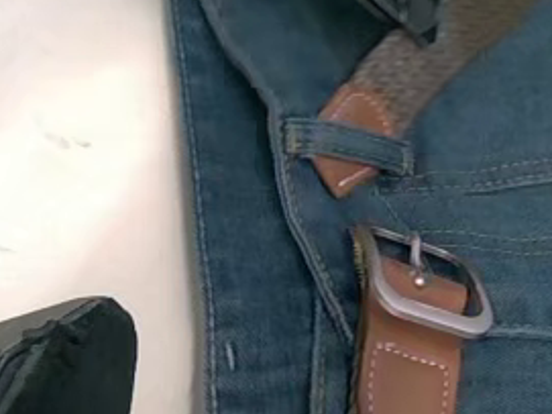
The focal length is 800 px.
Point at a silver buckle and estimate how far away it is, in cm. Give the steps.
Pixel: (473, 323)
Opposite edges: (362, 262), (487, 301)
Size in pixels = √((487 - 362)² + (301 - 262)²) = 131 px
True size ≈ 3.9 cm
Depth = focal length · true size / size in pixels = 800 · 3.9 / 131 = 23.8 cm
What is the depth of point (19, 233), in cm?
21.8
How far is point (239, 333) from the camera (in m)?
0.209
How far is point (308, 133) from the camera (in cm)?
24.2
